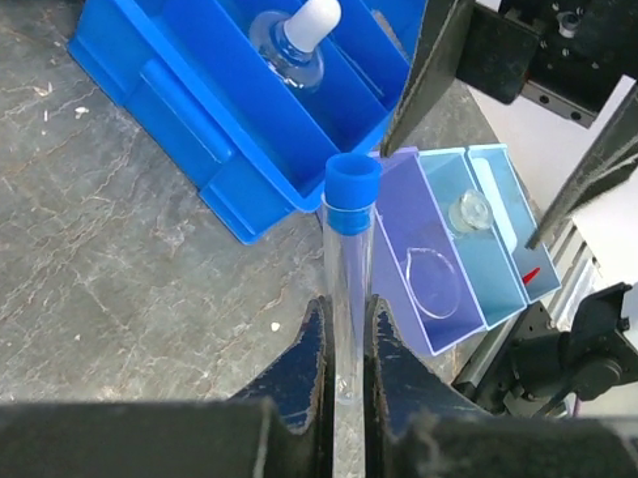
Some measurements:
distance camera to the spot at pixel (280, 389)	84 millimetres
camera proximity the spot at pixel (585, 140) vs the spot at pixel (502, 306)	the spot at pixel (502, 306)
the spot at pixel (196, 7) depth (from camera)	396 millimetres
the spot at pixel (127, 174) range from camera	366 millimetres
camera depth of the spot at pixel (181, 28)	416 millimetres
the spot at pixel (586, 119) z-depth	270 millimetres
